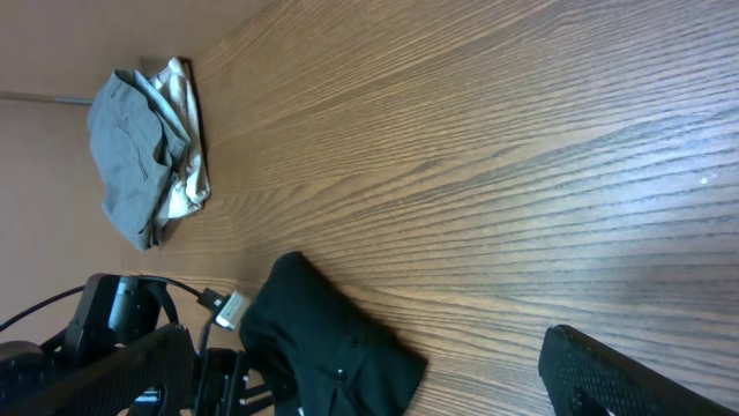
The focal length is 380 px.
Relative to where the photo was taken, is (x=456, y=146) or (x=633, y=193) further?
(x=456, y=146)

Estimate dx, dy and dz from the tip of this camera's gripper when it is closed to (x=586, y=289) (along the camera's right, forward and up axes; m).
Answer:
(0.155, 0.168, -0.024)

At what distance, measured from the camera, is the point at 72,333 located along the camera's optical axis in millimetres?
340

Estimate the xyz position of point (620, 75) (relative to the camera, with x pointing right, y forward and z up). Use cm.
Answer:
(17.3, 25.1, 8.9)

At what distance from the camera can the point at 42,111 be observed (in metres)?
0.770

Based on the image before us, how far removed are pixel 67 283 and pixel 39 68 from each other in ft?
1.455

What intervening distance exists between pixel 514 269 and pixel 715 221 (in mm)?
124

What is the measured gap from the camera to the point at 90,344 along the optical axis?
0.332m

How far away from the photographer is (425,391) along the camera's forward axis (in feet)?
1.131

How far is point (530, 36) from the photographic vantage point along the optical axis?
0.290m

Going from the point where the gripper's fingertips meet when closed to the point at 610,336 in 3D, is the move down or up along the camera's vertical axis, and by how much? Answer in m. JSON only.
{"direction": "down", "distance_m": 0.054}

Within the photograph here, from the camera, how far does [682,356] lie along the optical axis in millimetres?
229

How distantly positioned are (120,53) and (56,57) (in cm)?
9.7

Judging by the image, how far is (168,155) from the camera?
0.566 metres

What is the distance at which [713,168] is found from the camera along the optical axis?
0.726 feet

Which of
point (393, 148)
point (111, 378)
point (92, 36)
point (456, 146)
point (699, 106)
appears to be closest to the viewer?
point (111, 378)

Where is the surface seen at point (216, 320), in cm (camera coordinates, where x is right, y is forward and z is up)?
(-16.5, 41.1, -12.6)

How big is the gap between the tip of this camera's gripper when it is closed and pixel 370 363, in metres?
0.270

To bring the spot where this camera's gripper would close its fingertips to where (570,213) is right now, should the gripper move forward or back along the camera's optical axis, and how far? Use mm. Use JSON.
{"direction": "forward", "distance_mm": 175}

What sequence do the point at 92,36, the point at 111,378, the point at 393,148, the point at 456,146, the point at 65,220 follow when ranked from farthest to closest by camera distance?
the point at 65,220
the point at 92,36
the point at 393,148
the point at 456,146
the point at 111,378

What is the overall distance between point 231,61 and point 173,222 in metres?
0.316

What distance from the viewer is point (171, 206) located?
603 millimetres

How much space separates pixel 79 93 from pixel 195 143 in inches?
14.35

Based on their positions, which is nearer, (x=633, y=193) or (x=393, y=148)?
(x=633, y=193)

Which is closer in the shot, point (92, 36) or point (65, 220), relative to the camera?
point (92, 36)

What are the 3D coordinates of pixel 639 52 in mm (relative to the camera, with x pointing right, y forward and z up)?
(180, 245, 102)

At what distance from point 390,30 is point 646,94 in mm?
231
